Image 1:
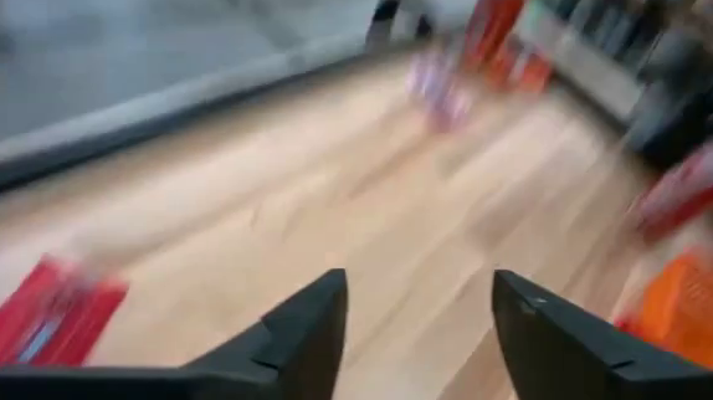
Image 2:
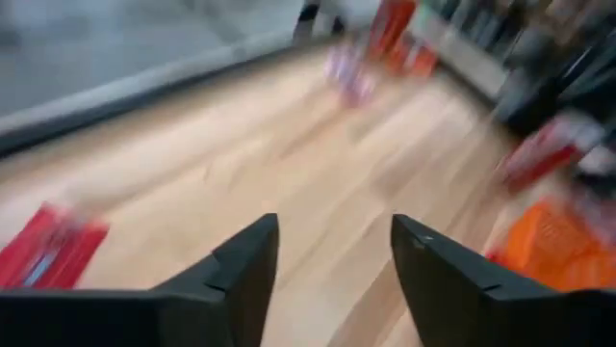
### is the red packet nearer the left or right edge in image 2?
Left.

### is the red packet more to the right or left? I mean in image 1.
Left.

